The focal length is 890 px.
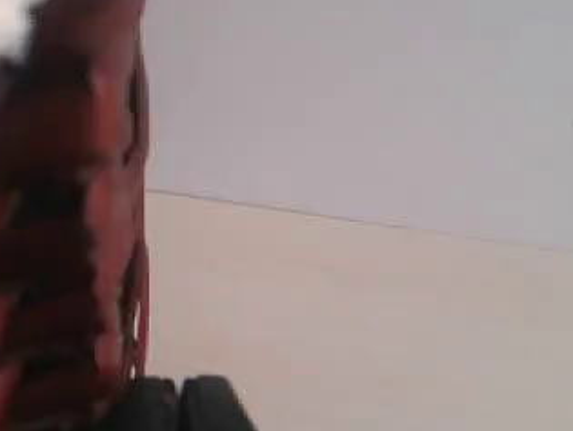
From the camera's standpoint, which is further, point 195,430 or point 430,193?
point 430,193

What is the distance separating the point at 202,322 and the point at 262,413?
0.164ft

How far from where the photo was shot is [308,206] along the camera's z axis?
46.3 cm

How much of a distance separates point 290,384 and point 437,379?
64mm

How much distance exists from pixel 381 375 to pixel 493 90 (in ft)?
0.446

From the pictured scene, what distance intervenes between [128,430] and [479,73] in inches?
13.26

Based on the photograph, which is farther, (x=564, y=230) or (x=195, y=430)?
(x=564, y=230)

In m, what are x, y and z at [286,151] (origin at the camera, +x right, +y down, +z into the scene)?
(0.000, -0.031, 0.441)

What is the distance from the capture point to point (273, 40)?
39.7cm

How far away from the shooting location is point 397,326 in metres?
0.416

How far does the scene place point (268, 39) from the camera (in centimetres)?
39.7

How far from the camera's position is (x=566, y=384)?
411 mm

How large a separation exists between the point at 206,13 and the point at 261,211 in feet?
0.363

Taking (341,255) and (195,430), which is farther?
(341,255)

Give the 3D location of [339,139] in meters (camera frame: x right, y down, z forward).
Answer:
(0.025, -0.037, 0.436)

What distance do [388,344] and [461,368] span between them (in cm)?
3.2

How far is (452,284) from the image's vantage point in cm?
43.9

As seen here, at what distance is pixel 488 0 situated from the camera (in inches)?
15.01

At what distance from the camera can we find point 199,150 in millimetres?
441

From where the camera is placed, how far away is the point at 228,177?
0.451 metres

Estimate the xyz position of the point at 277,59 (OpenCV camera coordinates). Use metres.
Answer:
(-0.004, -0.070, 0.404)
